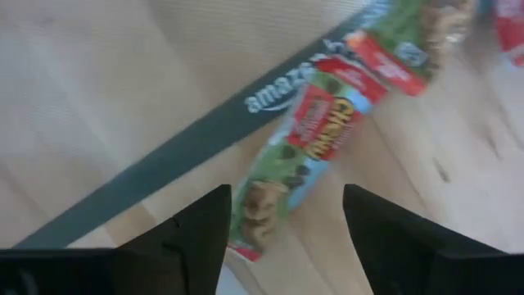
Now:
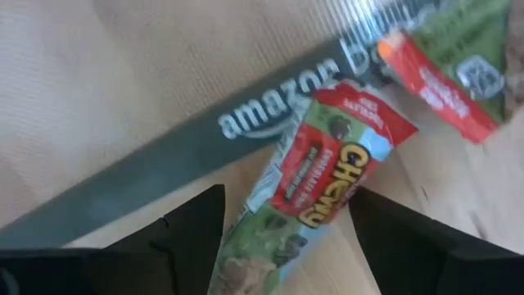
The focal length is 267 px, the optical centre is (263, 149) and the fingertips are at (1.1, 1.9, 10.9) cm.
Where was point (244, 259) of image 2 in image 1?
[265, 182]
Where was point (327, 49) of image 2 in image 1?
[315, 47]
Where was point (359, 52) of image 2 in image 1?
[338, 45]
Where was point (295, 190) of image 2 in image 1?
[303, 128]
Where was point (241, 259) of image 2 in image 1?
[263, 182]
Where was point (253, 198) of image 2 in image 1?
[273, 140]
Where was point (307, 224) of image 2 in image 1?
[311, 156]
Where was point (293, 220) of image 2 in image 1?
[301, 152]
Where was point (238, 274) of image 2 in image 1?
[263, 195]
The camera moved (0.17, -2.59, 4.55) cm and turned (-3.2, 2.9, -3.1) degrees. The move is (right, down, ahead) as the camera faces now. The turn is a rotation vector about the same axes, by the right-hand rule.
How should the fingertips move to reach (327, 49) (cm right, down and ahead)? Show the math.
Match in image 1: (315, 47)
Lens distortion: small
Without the rotation = (315, 47) rotated by (3.2, -2.9, 3.1) degrees = (308, 33)
Shift in x = 308 - 327 = -19 px
Pixels from centre = 308 - 263 = 45 px
Depth = (focal length × move right - pixels from centre × move ahead) / shift = (267 × 0.17 - 45 × 4.55) / (-19) = (45.39 - 204.75) / (-19) = -159.36 / (-19) = 8.4 cm
Right of the camera = (x - centre x) × depth / focal length = (327 - 263) × 8.4 / 267 = 2.0 cm
Down from the camera = (y - centre y) × depth / focal length = (49 - 149) × 8.4 / 267 = -3.1 cm
Offset = (right, down, depth) - fingertips = (2.0, -3.1, 8.4) - (1.1, 1.9, 10.9) = (0.9, -5.0, -2.5) cm
If I closed now, would that point be between the fingertips? no
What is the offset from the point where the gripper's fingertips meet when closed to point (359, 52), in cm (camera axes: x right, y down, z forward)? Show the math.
Match in image 1: (338, 45)
Lens distortion: small
Without the rotation = (338, 45) rotated by (3.2, -2.9, 3.1) degrees = (331, 33)
Shift in x = 331 - 359 = -28 px
Pixels from centre = 331 - 263 = 68 px
Depth = (focal length × move right - pixels from centre × move ahead) / shift = (267 × 0.17 - 68 × 4.55) / (-28) = (45.39 - 309.4) / (-28) = -264.01 / (-28) = 9.4 cm
Right of the camera = (x - centre x) × depth / focal length = (359 - 263) × 9.4 / 267 = 3.4 cm
Down from the camera = (y - centre y) × depth / focal length = (52 - 149) × 9.4 / 267 = -3.4 cm
Offset = (right, down, depth) - fingertips = (3.4, -3.4, 9.4) - (1.1, 1.9, 10.9) = (2.3, -5.3, -1.5) cm
If I closed now, would that point be between the fingertips? no
